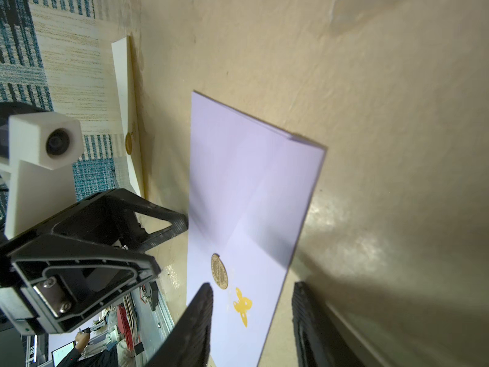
If a torch held at the camera lights two identical objects, which ends up lit more strongly, the purple envelope or the gold seal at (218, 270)? Answer: the purple envelope
A horizontal line sweeps up the photo from the bottom edge. Which of the gold seal or the purple envelope does it touch first? Answer: the gold seal
